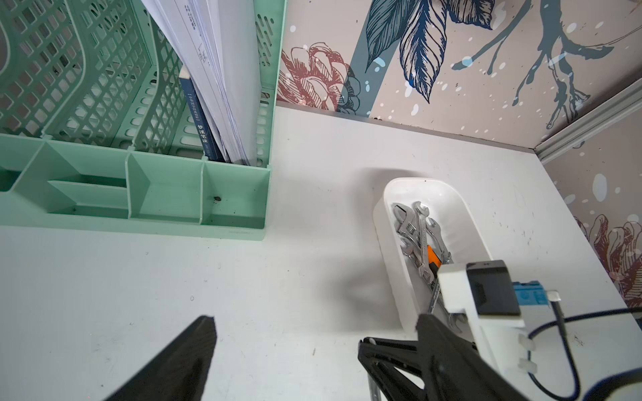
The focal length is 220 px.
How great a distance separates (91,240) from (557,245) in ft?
2.814

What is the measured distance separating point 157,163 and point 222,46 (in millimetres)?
157

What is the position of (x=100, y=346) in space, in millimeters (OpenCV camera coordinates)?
(-239, 156, 247)

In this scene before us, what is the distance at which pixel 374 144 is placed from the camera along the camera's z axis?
0.508 m

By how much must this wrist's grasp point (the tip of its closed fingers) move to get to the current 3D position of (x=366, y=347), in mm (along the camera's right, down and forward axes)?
(47, 83, 117)

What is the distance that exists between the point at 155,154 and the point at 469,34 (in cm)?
59.4

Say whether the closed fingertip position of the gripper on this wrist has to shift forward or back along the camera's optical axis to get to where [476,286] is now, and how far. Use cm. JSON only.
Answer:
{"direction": "forward", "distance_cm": 6.4}

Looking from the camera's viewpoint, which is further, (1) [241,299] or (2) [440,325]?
(1) [241,299]

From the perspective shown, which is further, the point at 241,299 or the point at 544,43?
the point at 544,43

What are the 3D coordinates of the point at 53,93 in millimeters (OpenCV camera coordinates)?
(-398, -145, 339)

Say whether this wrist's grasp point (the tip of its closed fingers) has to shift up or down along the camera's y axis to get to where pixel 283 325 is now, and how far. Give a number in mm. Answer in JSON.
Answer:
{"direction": "down", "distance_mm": 112}

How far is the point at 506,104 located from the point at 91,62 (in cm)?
84.8

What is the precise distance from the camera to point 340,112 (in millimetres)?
566

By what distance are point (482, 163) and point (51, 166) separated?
0.791 m

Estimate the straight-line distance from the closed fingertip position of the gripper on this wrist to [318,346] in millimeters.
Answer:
245

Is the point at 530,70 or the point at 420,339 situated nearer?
the point at 420,339

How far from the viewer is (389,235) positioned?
35.0cm

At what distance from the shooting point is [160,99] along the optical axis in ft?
1.065

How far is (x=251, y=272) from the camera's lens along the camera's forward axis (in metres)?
0.321

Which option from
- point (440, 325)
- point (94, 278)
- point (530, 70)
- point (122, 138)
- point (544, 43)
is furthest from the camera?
point (530, 70)

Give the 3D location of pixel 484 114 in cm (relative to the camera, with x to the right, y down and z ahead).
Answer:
(45.1, -20.4, 60.5)

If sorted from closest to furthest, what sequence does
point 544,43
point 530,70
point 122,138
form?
point 122,138 → point 544,43 → point 530,70

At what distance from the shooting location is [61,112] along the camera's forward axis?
269 millimetres

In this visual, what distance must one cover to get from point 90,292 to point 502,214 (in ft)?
2.388

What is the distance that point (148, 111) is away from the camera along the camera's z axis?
29.8 centimetres

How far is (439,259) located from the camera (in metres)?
0.394

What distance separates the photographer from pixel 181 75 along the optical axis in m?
0.202
